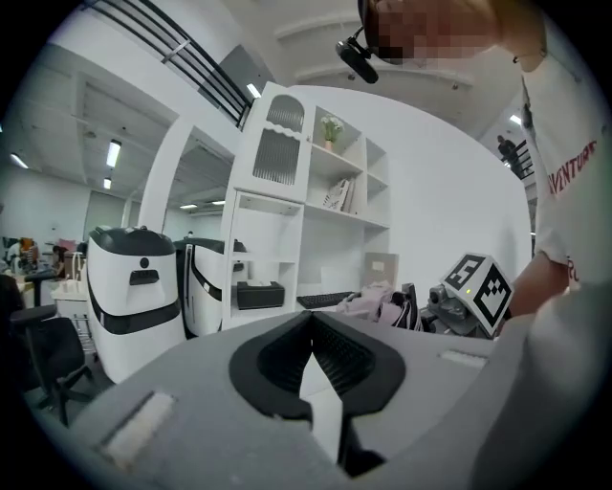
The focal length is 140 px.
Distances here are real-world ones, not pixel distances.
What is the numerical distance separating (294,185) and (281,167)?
0.091 meters

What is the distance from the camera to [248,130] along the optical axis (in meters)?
0.486

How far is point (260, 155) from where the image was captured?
0.517 meters

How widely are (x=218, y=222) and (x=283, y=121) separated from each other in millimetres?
5284

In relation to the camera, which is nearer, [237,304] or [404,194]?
[237,304]

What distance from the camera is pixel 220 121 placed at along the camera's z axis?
142.5cm

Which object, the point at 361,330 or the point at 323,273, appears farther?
the point at 323,273

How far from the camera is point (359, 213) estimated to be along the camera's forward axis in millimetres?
842

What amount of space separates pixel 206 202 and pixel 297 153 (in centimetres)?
491.4

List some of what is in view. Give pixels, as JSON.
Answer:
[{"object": "umbrella", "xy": [368, 304]}]

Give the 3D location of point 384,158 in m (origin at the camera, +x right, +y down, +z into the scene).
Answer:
(0.625, -0.687, 0.992)

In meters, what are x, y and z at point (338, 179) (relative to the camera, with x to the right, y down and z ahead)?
(0.218, -0.444, 0.948)

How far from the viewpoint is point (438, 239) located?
27.60 inches

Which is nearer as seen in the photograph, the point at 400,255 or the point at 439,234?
the point at 439,234

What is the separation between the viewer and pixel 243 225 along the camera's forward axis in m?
1.529

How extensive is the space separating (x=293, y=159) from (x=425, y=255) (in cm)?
92.9

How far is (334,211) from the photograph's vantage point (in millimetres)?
712

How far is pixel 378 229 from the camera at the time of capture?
1.050 meters
